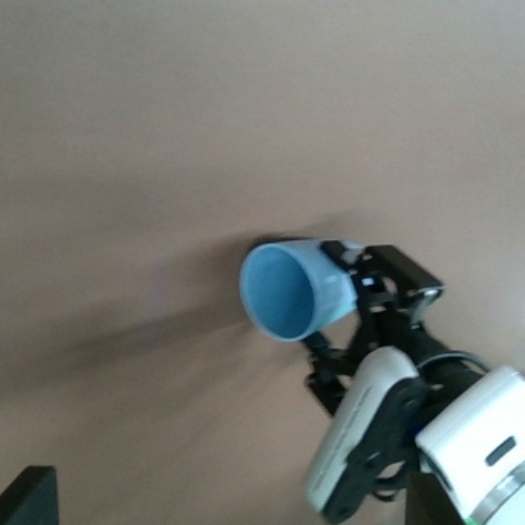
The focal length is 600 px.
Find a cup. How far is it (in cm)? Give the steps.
Position in the image: (293, 290)
Edges: (245, 310), (337, 264)
Size in pixels = sqrt((337 - 245)^2 + (310 - 264)^2) = 103 px
Actual size ≈ 8.3 cm
Depth = focal length * actual size / size in pixels = 600 * 8.3 / 103 = 48.3 cm
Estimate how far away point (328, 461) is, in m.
0.376
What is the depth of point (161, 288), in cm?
44.8
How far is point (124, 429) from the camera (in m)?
0.482
